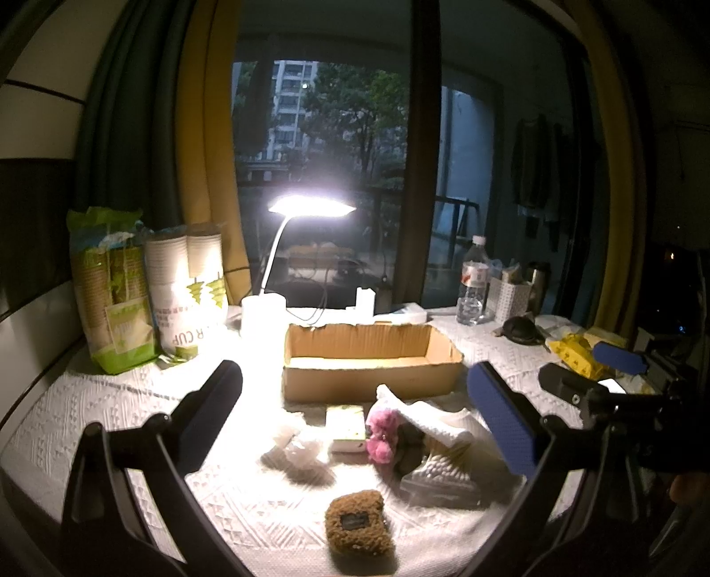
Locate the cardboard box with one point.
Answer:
(368, 364)

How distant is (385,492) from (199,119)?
2.210 ft

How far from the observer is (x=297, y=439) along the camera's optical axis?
0.248 meters

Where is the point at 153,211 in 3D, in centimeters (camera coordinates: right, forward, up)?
(-42.3, 44.6, 15.8)

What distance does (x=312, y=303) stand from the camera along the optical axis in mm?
693

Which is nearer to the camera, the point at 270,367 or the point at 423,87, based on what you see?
the point at 270,367

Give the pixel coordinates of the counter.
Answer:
[80,413]

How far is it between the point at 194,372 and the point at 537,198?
5.017ft

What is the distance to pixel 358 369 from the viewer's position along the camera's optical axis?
334 mm

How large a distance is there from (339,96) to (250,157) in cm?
29.5

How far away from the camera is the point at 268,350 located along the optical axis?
0.468 meters

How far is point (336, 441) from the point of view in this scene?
0.267m

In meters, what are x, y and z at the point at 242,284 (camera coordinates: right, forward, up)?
(-0.263, 0.607, 0.005)

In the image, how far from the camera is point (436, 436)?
24.0 cm

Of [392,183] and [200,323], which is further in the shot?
[392,183]

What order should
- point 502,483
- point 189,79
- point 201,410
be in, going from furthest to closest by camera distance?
point 189,79 > point 502,483 > point 201,410

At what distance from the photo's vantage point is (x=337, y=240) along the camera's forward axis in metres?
0.720

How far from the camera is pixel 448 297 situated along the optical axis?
0.823 metres

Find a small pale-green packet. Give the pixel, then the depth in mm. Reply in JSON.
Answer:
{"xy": [346, 426], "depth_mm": 286}

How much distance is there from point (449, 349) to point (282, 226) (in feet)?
1.161
